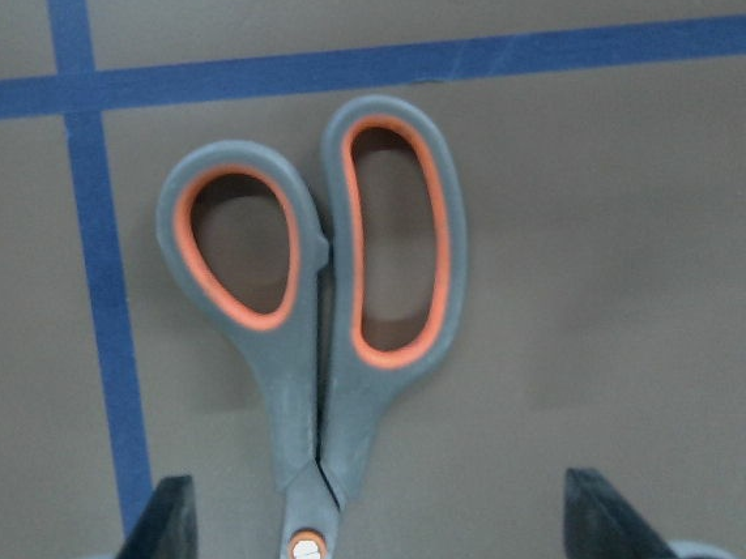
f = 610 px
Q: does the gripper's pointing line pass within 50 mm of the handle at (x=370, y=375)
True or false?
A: True.
